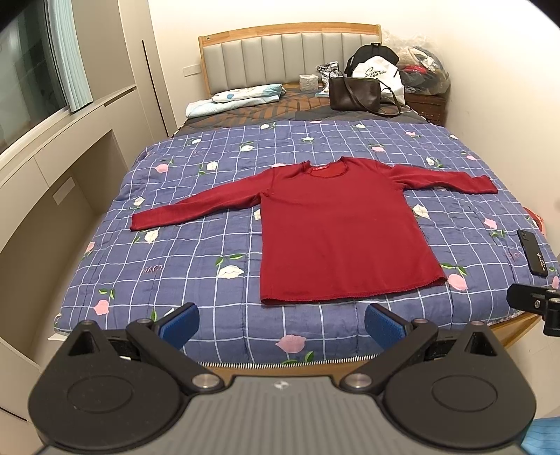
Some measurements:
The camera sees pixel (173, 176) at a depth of 88.7 cm.
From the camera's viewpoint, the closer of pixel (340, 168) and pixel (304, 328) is pixel (304, 328).
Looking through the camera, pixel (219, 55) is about 163.9 cm away.
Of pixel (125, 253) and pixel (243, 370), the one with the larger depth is pixel (125, 253).
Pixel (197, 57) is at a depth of 181.9 cm.
